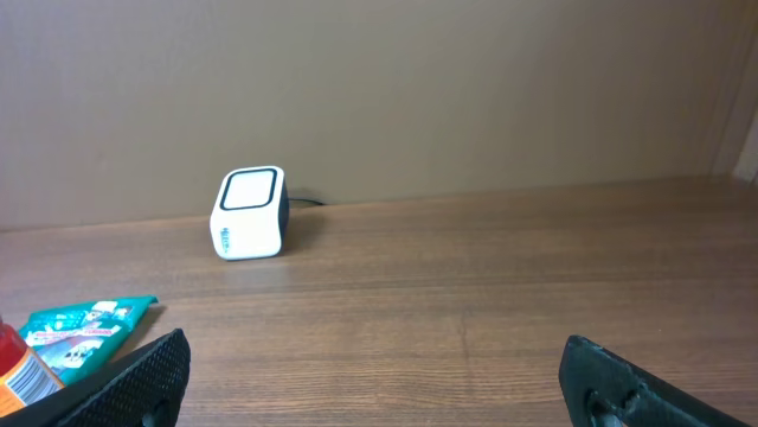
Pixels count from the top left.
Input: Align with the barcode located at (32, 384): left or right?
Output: left
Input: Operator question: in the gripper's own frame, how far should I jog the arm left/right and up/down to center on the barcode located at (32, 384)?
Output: left: 19.0 cm, down: 10.3 cm
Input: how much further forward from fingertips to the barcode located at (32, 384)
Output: about 7.9 cm
